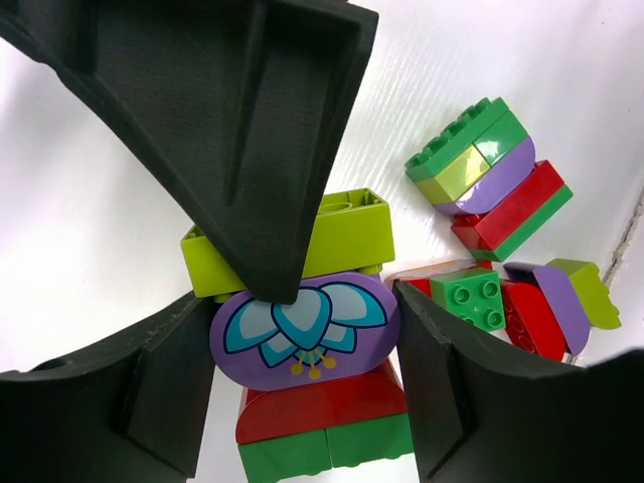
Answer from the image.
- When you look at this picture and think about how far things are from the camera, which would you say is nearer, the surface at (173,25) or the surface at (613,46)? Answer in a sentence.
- Of the surface at (613,46) and the surface at (173,25), the one nearer the lens is the surface at (173,25).
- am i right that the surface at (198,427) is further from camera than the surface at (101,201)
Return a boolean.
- False
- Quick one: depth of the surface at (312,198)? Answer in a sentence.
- The picture puts the surface at (312,198) at a depth of 10cm.
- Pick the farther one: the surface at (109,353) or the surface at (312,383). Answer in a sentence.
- When the surface at (109,353) and the surface at (312,383) are compared by camera distance, the farther is the surface at (312,383).
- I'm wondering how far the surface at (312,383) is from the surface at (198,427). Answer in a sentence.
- From the surface at (198,427) to the surface at (312,383) it is 4cm.
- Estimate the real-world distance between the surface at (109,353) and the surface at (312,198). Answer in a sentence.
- The surface at (109,353) and the surface at (312,198) sit about 6cm from each other.
